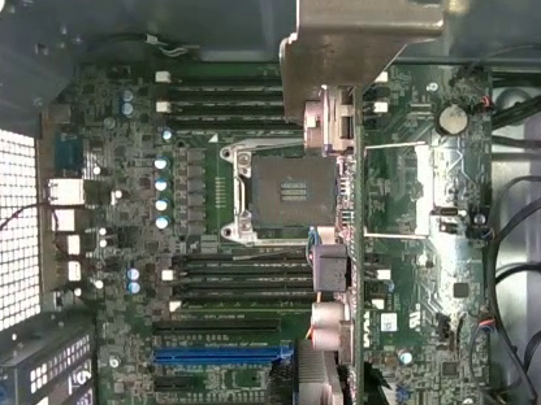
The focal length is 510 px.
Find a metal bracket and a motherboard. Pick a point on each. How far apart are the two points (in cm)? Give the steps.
Metal bracket: pixel (359, 18), depth ≈ 8.3 cm
Motherboard: pixel (215, 210), depth ≈ 36.2 cm
Gap in the image plane ≈ 7.4 cm
Depth gap = 36.2 - 8.3 = 27.9 cm
Straight-line distance = √(gap in the image plane² + depth gap²) = √(7.4² + 27.9²) = 28.9 cm
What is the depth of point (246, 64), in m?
0.36
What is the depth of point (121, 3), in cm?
23.3
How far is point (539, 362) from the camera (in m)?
0.37
